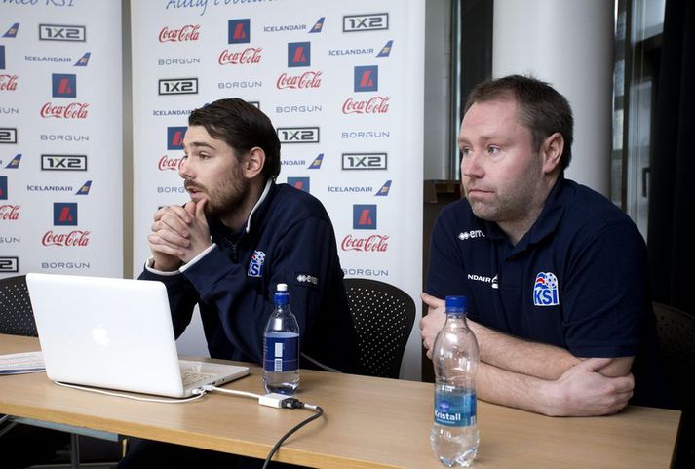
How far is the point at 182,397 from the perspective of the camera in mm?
1462

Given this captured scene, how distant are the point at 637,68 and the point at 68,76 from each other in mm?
3215

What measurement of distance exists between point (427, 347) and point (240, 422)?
594 mm

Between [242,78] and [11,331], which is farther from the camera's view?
[242,78]

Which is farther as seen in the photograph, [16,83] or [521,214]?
[16,83]

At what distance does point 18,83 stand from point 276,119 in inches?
60.0

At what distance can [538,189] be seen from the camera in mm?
1761

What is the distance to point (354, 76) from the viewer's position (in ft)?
11.4

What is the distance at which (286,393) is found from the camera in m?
1.52

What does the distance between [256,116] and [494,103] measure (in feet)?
2.63

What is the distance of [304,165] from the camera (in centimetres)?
356

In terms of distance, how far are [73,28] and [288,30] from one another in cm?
126

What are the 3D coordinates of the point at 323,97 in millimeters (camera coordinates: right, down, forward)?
(-133, -743, 3529)

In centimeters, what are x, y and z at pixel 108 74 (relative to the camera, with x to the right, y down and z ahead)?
(-138, -92, 374)

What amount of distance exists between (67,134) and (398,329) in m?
2.45

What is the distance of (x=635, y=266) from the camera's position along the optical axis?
152 cm

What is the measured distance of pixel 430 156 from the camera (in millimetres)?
5379

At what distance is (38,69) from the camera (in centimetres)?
374

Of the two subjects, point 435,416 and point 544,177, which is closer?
point 435,416

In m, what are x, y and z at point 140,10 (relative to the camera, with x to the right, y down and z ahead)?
(-1.20, -1.30, 3.75)

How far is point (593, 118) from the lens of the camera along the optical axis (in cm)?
320

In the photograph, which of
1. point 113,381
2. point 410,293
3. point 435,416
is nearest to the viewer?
point 435,416

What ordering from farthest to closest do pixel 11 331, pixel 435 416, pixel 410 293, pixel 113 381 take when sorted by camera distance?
pixel 410 293
pixel 11 331
pixel 113 381
pixel 435 416
